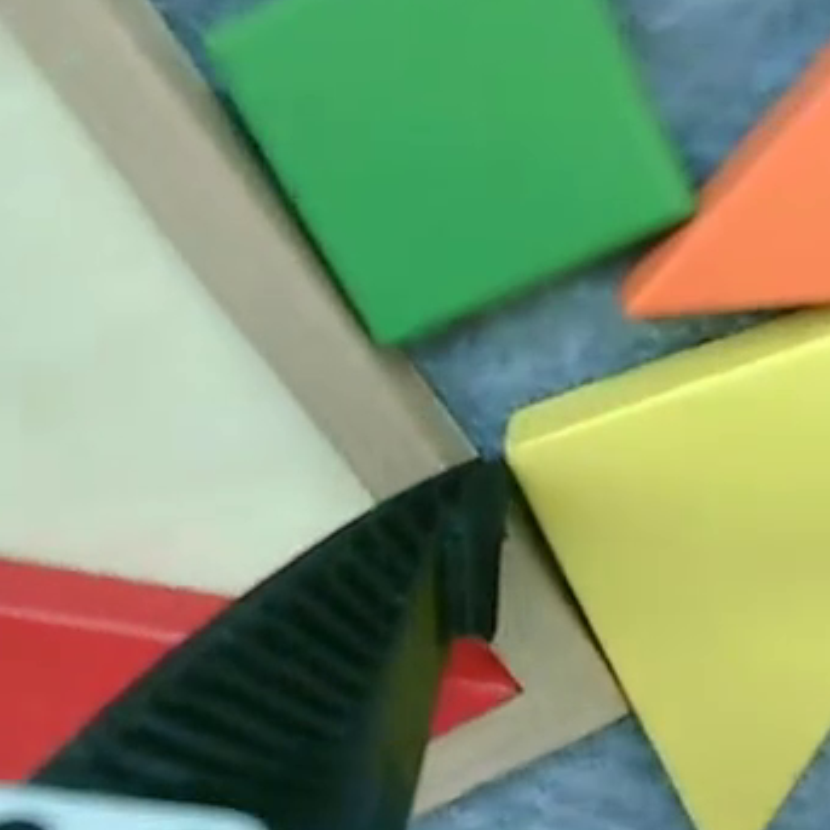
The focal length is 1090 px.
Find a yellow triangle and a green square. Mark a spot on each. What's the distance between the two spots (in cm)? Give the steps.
Yellow triangle: at (748, 499), depth: about 11.5 cm
Green square: at (441, 100), depth: about 9.8 cm
Offset in the image plane: about 5.0 cm
Depth offset = 11.5 - 9.8 = 1.7 cm
Straight-line distance = sqrt(offset in the image plane^2 + depth offset^2) = sqrt(5.0^2 + 1.7^2) = 5.3 cm
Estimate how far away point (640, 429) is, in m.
0.112
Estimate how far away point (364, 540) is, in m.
0.102
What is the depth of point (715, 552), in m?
0.117
